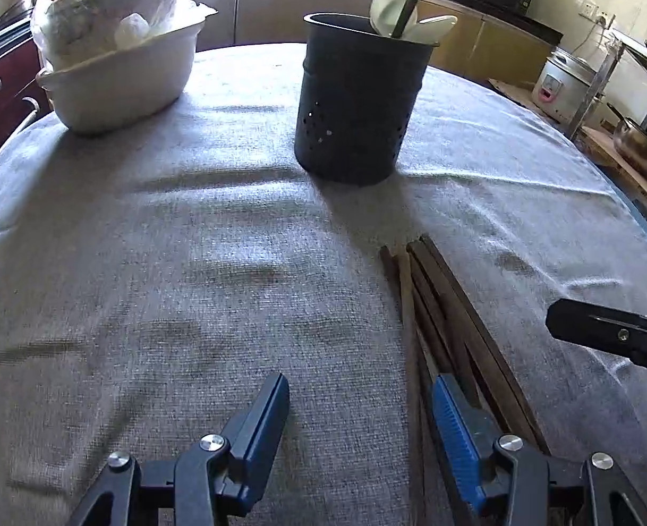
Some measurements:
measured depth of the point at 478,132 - 31 centimeters
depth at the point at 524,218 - 22 centimeters
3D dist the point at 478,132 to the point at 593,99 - 56 centimeters
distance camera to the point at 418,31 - 16 centimeters
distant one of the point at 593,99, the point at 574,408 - the point at 593,99
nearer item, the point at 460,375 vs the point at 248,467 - the point at 248,467
